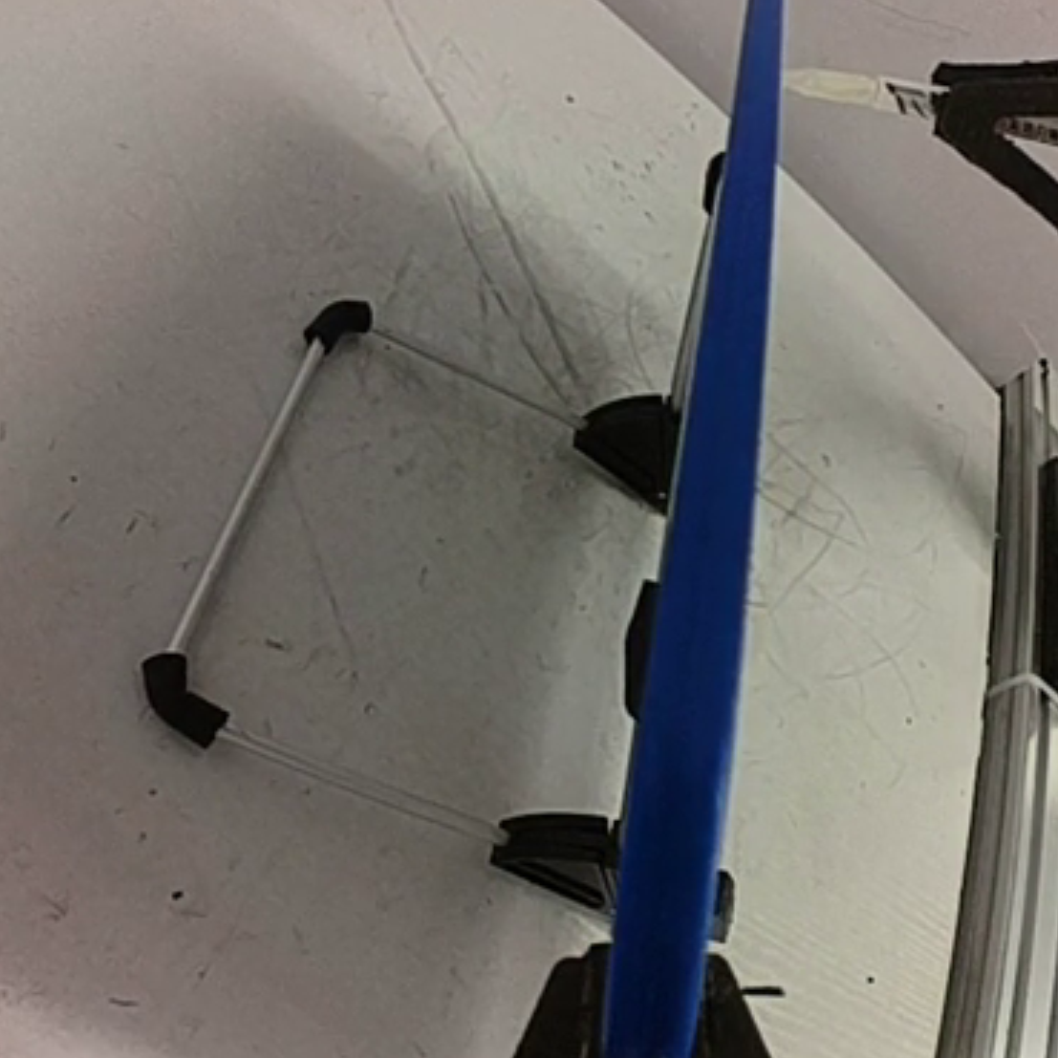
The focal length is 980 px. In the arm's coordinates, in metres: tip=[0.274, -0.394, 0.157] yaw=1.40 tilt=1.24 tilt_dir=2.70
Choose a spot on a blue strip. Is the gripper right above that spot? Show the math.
Blue strip: at (683, 738)
Where the gripper would land: (245, 1056)
Error right in the image ~ -0.028 m (measured parallel to the ground, though from here the point appears right of the landing spot)
Error up in the image ~ 0.006 m
Image right, in the arm's axes = (cos(yaw), sin(yaw)) = (cos(1.40), sin(1.40)) = (0.170, 0.985)
Image up, in the arm's axes = (-sin(yaw), cos(yaw)) = (-0.985, 0.170)
Move = error right * image right + error up * image up = -0.028 * (0.170, 0.985) + 0.006 * (-0.985, 0.170) = (-0.011, -0.027) m
Goal = tip + move = (0.274, -0.394) + (-0.011, -0.027) = (0.263, -0.421) m
Length of the move = sqrt((-0.011)**2 + (-0.027)**2) = 0.029 m
Lined up (within 0.02 m)? 0.029 >= 0.02, so no
